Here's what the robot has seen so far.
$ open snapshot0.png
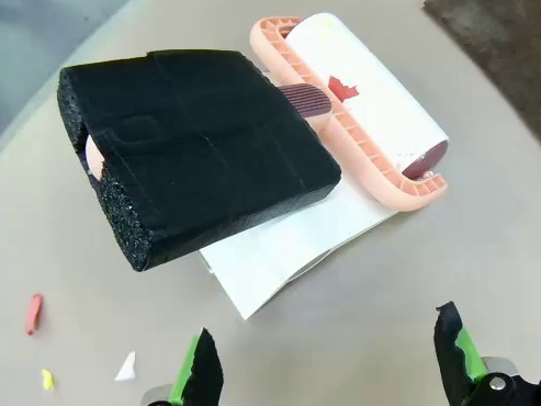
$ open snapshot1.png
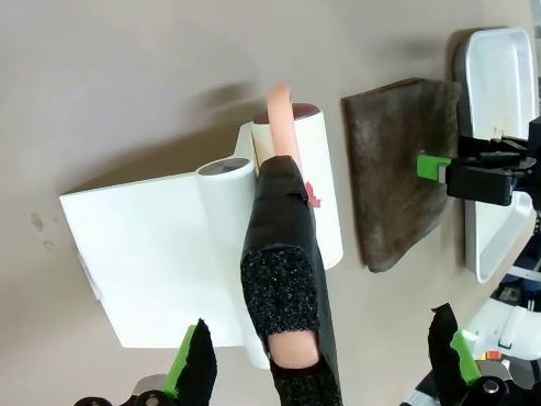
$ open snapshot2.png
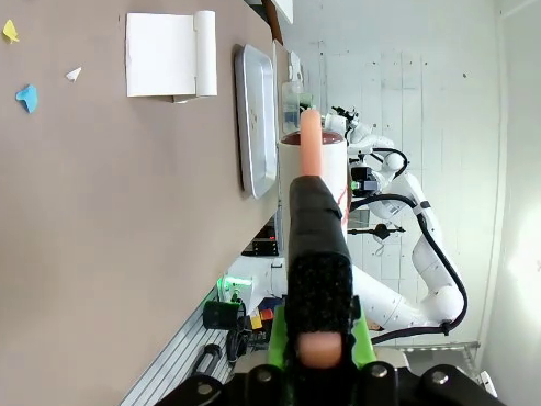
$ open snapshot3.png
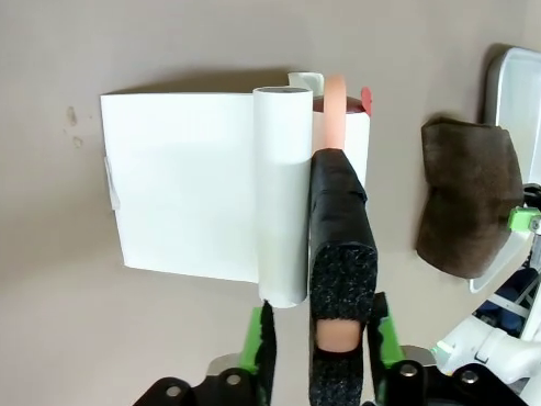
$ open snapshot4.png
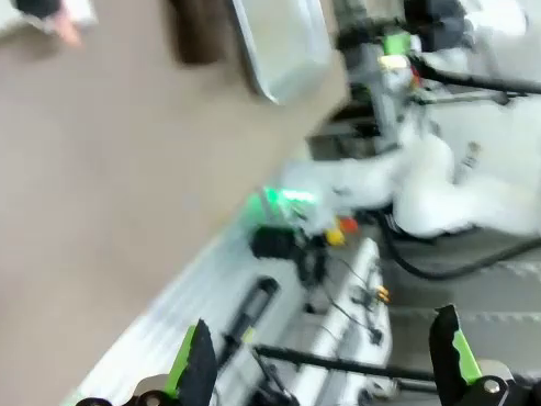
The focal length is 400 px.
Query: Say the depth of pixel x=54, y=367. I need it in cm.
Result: 33.8
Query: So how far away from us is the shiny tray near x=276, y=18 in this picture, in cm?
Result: 67.7
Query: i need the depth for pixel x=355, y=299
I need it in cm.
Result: 113.2
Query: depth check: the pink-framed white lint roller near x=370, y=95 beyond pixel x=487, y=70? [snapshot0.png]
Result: No.
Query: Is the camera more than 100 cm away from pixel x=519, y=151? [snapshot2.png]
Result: Yes.
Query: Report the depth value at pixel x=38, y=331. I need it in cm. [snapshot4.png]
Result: 32.7
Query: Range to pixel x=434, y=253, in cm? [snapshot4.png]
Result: 358.0
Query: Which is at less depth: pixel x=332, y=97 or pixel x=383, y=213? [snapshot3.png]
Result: pixel x=332, y=97
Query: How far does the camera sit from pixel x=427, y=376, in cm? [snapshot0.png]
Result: 21.2
